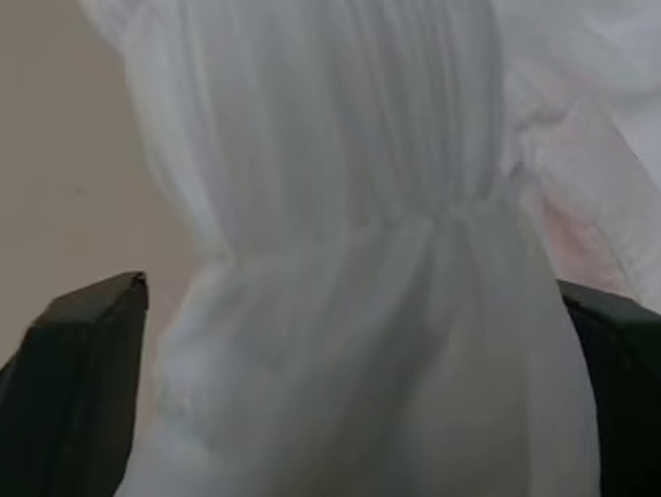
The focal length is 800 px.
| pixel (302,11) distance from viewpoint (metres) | 0.065 |
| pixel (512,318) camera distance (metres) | 0.068 |
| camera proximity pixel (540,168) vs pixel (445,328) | pixel (445,328) |
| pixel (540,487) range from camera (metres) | 0.067 |
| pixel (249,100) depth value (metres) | 0.063 |
